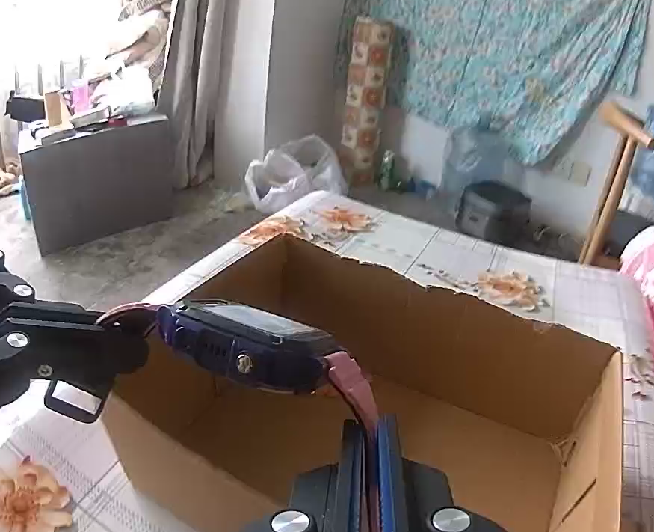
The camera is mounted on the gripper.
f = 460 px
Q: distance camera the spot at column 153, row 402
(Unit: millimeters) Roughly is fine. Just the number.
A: 296
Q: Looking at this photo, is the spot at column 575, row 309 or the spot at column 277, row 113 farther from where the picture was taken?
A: spot at column 277, row 113
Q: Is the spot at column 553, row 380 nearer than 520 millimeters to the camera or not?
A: Yes
